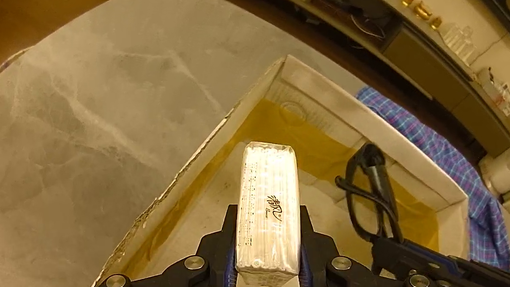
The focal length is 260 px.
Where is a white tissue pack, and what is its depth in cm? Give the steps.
Position in the image: (268, 195)
Opposite edges: (237, 214), (300, 214)
Apparent span = 300 - 237 = 63 px
Actual span ≈ 2.3 cm
Depth = focal length · actual span / apparent span = 260 · 2.3 / 63 = 9.5 cm
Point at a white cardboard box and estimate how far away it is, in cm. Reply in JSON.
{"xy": [353, 115], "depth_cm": 19.7}
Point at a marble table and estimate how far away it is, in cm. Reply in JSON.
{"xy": [78, 119], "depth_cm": 22.0}
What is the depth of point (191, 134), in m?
0.265
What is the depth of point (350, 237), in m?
0.265
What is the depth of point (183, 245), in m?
0.202
